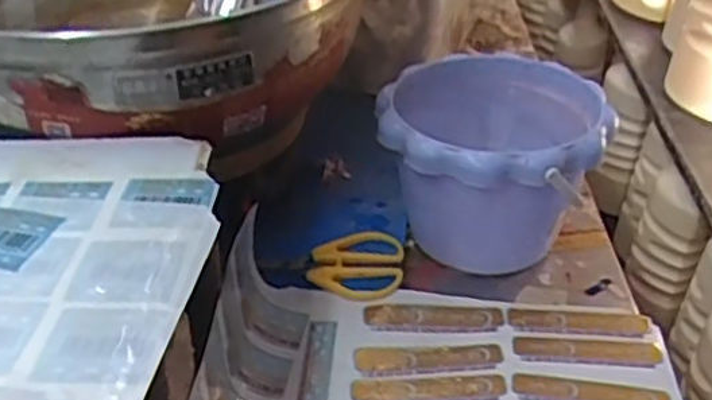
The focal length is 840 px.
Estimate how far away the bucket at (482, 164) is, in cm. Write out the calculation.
Edges: (376, 124), (617, 124)
Real span ≈ 17.3 cm
Apparent span = 617 - 376 = 241 px
Depth = focal length * real span / apparent span = 840 * 17.3 / 241 = 60.3 cm
